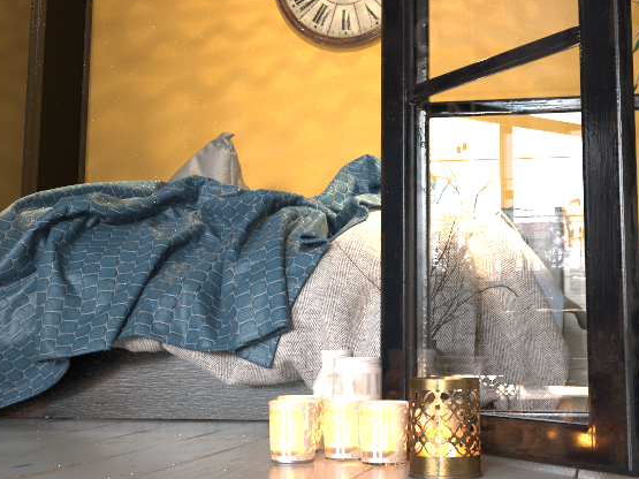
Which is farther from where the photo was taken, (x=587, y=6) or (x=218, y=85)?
(x=218, y=85)

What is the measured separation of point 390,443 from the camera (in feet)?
5.26

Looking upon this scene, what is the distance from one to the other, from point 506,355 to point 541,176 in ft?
0.97

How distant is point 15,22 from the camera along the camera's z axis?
4498 millimetres

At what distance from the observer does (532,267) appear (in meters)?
1.59

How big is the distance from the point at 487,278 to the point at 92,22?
3939 mm

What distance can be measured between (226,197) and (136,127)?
2.42 metres

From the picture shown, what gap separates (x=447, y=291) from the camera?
1788 millimetres

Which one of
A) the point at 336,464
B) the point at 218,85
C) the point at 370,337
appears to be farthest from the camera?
the point at 218,85

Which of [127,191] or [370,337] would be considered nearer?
[370,337]

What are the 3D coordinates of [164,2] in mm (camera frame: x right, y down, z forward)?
(-766, -1173, 5087)

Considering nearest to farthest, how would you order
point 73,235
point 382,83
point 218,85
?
point 382,83 < point 73,235 < point 218,85

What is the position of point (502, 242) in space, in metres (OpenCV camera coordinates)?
(0.30, 0.01, 1.66)

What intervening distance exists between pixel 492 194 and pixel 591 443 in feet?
1.49

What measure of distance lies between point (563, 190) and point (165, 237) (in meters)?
1.32

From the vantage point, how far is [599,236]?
56.9 inches

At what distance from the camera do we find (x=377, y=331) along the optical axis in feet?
7.47

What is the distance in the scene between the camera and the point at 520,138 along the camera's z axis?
163cm

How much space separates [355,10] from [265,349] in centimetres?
277

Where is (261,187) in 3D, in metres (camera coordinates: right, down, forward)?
(-0.27, -0.25, 4.86)

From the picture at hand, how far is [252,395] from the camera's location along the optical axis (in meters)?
2.51

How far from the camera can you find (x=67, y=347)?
2.46 m
